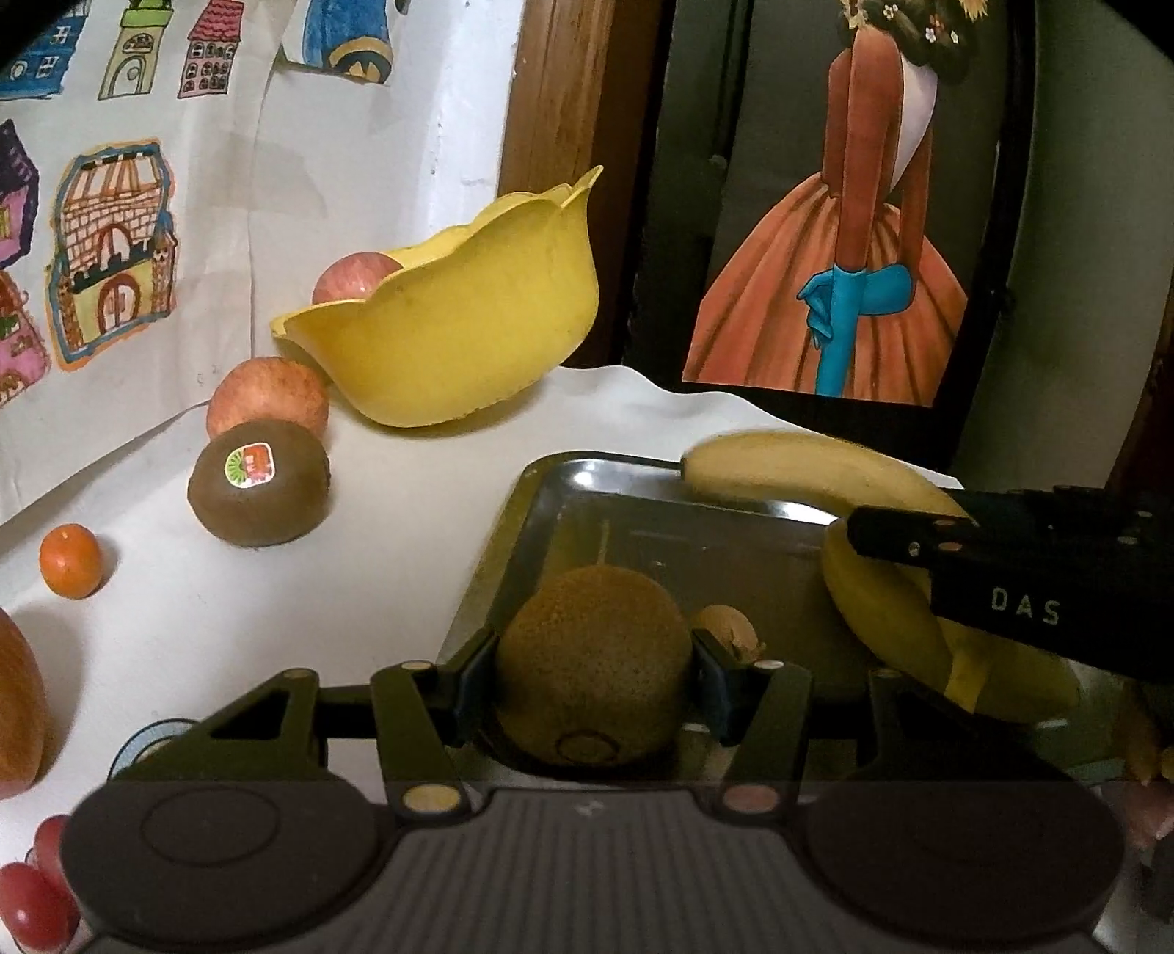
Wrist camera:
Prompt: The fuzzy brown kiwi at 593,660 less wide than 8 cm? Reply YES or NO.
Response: YES.

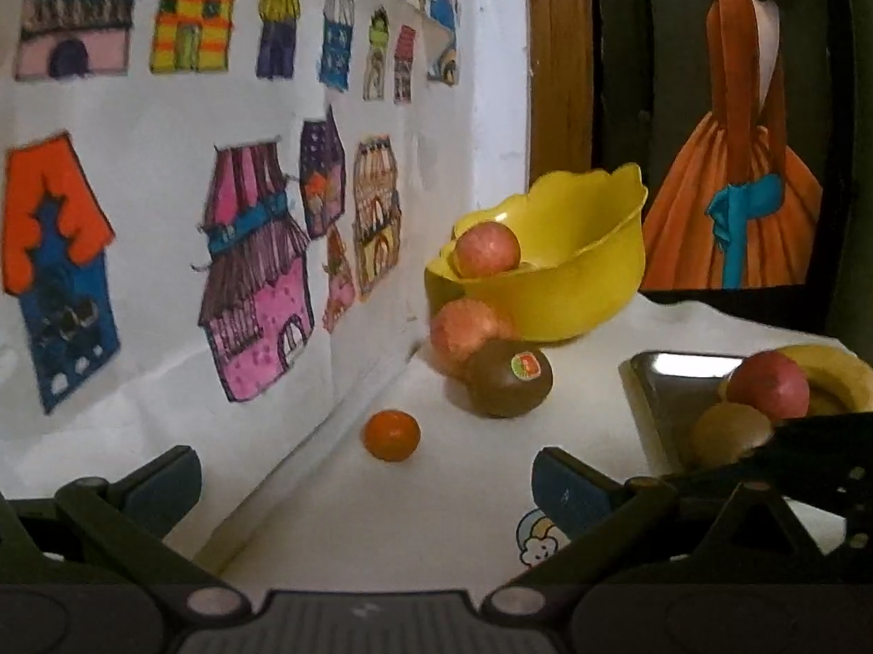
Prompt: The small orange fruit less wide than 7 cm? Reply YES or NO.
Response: YES.

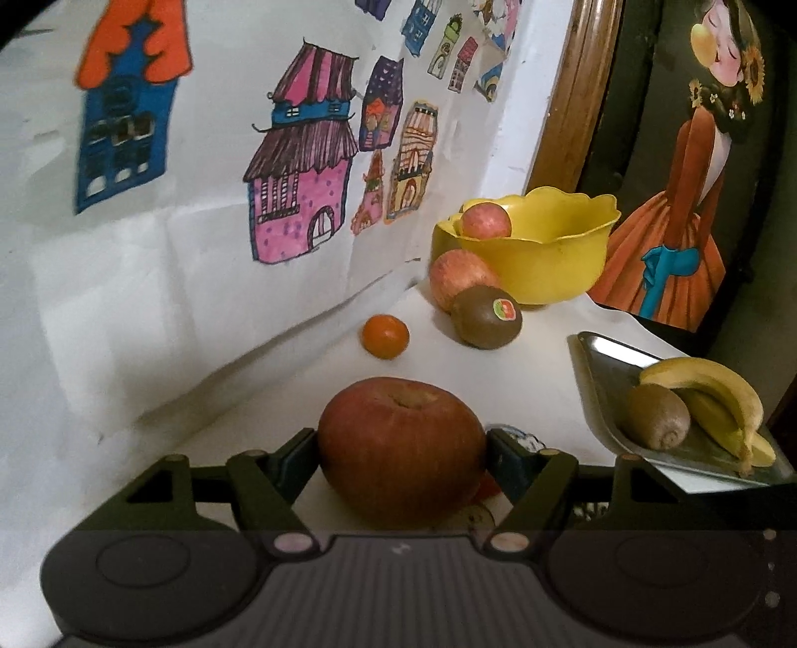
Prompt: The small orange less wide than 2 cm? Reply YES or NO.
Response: NO.

